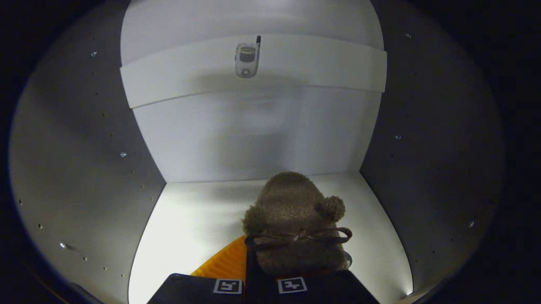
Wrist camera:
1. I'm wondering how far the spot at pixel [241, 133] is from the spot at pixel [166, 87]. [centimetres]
Just about 11.5 centimeters.
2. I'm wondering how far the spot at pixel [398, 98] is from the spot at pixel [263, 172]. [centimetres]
Just about 22.6 centimeters.
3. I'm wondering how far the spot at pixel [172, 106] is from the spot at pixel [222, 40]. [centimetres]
Just about 10.7 centimeters.
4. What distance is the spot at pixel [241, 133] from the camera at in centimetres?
Maybe 21.0 centimeters.
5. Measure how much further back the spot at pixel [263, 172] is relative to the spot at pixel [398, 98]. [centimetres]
Estimated 9.0 centimeters.
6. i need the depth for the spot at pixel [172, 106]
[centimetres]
About 17.7 centimeters.
